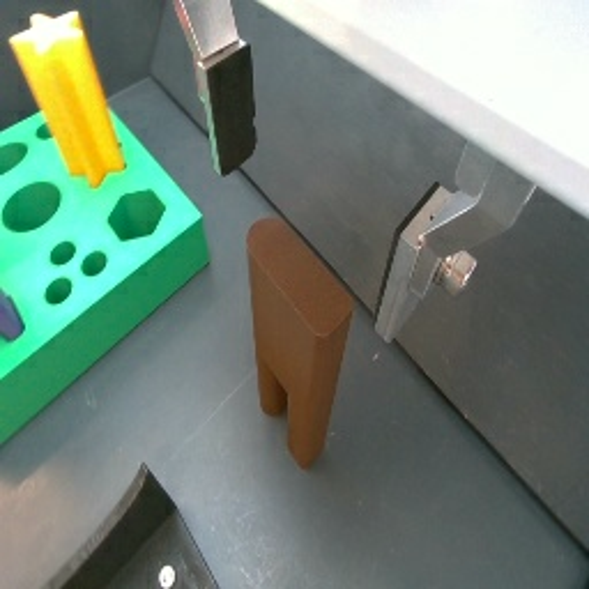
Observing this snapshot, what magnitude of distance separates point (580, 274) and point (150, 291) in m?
0.344

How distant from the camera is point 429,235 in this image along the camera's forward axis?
4.21 inches

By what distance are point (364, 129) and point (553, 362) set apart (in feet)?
0.699

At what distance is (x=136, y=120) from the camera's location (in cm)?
48.3

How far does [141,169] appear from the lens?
0.363 meters

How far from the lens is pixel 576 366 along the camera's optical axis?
0.254 meters

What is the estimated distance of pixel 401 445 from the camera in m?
0.292

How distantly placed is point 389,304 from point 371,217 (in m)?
0.219

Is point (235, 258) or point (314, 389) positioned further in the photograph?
point (235, 258)

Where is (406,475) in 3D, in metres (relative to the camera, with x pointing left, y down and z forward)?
(-0.093, 0.107, 0.282)

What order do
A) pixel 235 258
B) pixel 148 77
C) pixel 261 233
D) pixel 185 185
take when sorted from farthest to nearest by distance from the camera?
pixel 148 77, pixel 185 185, pixel 235 258, pixel 261 233

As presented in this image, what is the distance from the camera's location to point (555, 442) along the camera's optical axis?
0.261 m

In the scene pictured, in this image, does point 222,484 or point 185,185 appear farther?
point 185,185

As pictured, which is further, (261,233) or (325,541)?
(325,541)

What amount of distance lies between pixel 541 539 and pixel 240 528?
22.3cm

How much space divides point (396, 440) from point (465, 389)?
0.213ft

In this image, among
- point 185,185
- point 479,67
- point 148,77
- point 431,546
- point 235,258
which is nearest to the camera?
point 479,67

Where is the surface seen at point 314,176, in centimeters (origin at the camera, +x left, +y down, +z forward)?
(-2.7, -9.2, 37.3)

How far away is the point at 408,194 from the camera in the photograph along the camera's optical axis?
1.047ft

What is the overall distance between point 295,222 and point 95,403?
230mm

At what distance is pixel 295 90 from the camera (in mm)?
384

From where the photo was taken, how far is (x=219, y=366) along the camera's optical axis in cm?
32.2

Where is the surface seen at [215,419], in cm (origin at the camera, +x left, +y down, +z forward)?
(6.1, 7.9, 30.0)
